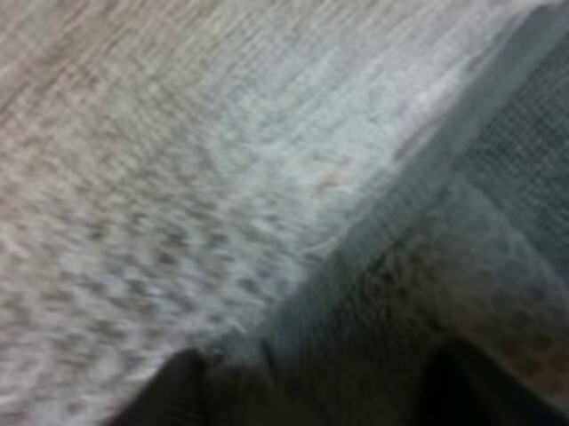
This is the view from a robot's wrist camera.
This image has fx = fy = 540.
How far away does the spot at x=407, y=105 sit from the point where this was shot?
a. 19 centimeters
b. 10 centimeters
c. 35 centimeters
b
How far back from the lens is the spot at x=59, y=326?
a. 10 centimeters
b. 6 centimeters
c. 17 centimeters
d. 29 centimeters
a
Camera-to-spot at x=27, y=165 range?
a. 9 centimeters
b. 6 centimeters
c. 16 centimeters
a
Distance of the spot at x=27, y=165 relative to the spot at x=300, y=249?
a. 5 centimeters
b. 9 centimeters
a
